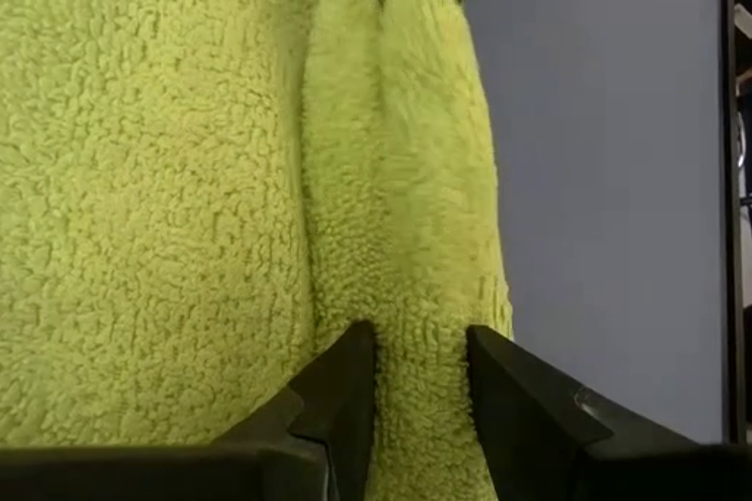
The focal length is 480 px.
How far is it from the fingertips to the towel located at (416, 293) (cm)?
1.7 cm.
